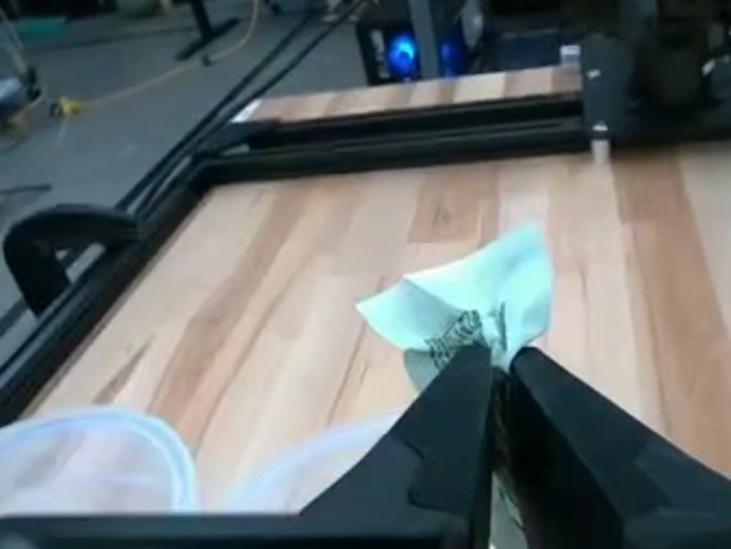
Is point column 690, row 250 less than 6 inches from the camera?
Answer: no
So which is further, point column 725, row 259 or point column 98, row 287? Reply in plain English.
Answer: When point column 725, row 259 and point column 98, row 287 are compared by camera distance, the farther is point column 98, row 287.
From the camera's point of view, which is nearer: point column 376, row 185 or point column 131, row 491? Reply in plain English.
Answer: Measured from the camera, the closer of point column 376, row 185 and point column 131, row 491 is point column 131, row 491.
